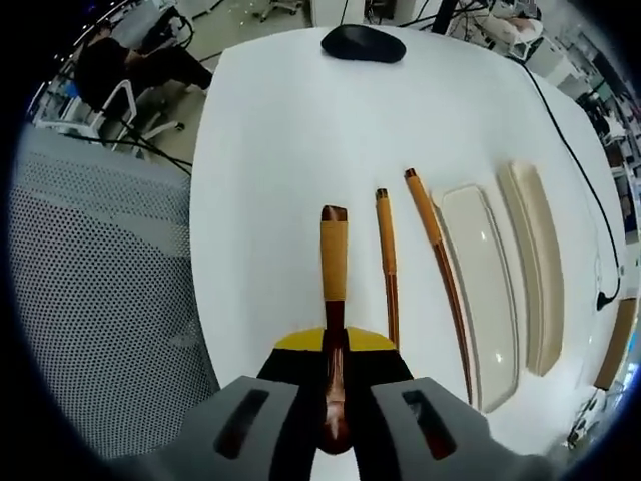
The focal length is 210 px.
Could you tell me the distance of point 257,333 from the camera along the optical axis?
142 mm

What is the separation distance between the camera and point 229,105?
0.178m

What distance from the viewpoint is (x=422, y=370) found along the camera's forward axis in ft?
0.435

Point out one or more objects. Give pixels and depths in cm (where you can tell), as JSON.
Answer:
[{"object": "grey mesh chair", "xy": [90, 301]}, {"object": "black mouse", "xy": [363, 42]}, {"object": "wooden handle", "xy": [334, 263], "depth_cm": 12.4}, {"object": "white table", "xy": [270, 150], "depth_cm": 16.5}]

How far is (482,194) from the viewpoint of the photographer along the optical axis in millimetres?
154

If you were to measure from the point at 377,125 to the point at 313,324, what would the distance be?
0.171 metres

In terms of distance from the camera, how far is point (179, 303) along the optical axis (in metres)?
0.154

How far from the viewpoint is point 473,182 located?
0.156 m

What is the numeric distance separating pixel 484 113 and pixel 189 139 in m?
1.475

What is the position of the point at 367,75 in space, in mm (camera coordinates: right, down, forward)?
(39, -172, 180)

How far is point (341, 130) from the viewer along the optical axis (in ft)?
0.548

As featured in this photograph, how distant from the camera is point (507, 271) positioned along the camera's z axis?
0.464 feet

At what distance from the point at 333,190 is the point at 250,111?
0.400ft

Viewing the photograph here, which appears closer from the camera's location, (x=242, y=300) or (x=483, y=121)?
(x=242, y=300)

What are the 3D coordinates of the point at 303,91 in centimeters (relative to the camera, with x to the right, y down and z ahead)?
(-2.7, -14.3, 17.7)

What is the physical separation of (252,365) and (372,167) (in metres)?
0.185

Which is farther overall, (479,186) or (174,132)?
(174,132)
